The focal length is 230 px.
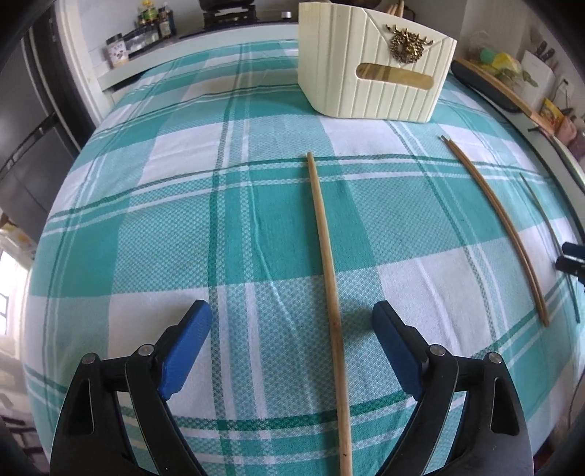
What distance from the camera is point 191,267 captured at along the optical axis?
128 millimetres

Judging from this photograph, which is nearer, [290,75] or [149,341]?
[149,341]

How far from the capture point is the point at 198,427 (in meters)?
0.081

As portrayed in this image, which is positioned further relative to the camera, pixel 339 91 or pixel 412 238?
pixel 339 91

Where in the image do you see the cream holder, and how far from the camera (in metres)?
(377, 66), 0.154 metres

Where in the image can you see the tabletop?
(165, 220)

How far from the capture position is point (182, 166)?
17.3 centimetres

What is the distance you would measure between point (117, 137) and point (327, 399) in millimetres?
358

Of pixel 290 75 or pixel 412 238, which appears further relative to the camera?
pixel 290 75

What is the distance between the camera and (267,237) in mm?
138

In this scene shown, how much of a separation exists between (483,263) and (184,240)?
0.722 ft

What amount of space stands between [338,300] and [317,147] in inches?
5.08

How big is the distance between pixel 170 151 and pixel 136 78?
541 millimetres

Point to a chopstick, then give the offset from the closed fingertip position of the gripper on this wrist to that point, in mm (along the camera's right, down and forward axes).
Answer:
(324,256), offset (20, -26, 0)

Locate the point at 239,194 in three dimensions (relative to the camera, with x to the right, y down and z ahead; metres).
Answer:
(-0.036, -0.034, 0.154)

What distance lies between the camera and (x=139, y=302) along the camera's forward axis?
115mm

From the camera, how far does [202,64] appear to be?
34.8 cm

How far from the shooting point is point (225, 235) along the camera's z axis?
13.8 cm

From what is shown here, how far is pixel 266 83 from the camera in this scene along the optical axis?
26.0 centimetres

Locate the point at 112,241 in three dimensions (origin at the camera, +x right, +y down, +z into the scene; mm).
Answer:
(-139, -1, 136)
